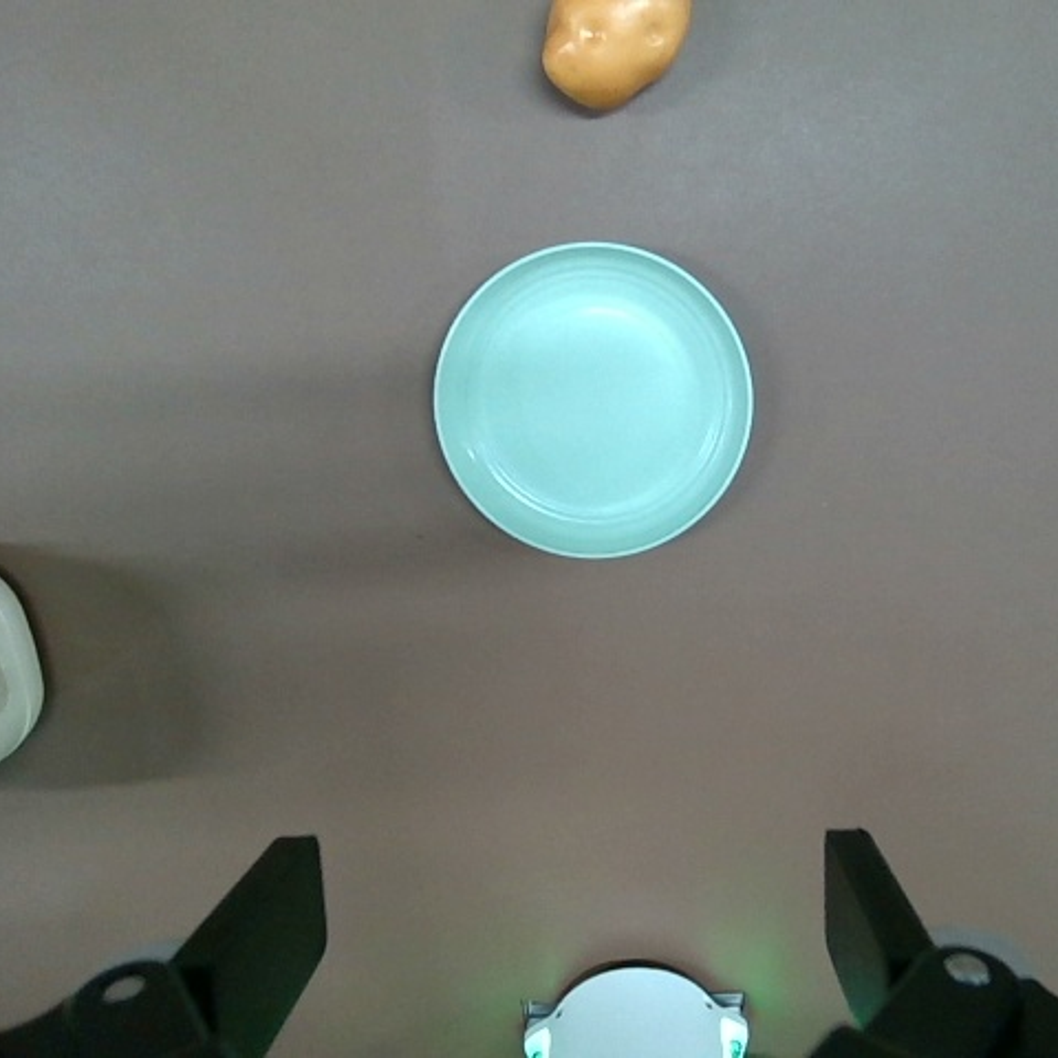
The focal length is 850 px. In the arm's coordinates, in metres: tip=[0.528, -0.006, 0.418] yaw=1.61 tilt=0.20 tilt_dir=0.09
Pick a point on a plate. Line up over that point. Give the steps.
Plate: pixel (594, 402)
Where the gripper would land: (614, 408)
Offset right in the picture ≈ -0.013 m
Offset up in the picture ≈ 0.004 m
Picture right, in the arm's axes = (cos(yaw), sin(yaw)) = (cos(1.61), sin(1.61)) = (-0.039, 0.999)
Picture up, in the arm's axes = (-sin(yaw), cos(yaw)) = (-0.999, -0.039)
Move = offset right · picture right + offset up · picture up = -0.013 · (-0.039, 0.999) + 0.004 · (-0.999, -0.039) = (-0.003, -0.013) m
Goal = tip + move = (0.528, -0.006) + (-0.003, -0.013) = (0.525, -0.019) m
Distance to move = √((-0.003)² + (-0.013)²) = 0.013 m
Lined up before moving (within 0.02 m)? 0.013 < 0.02, so yes
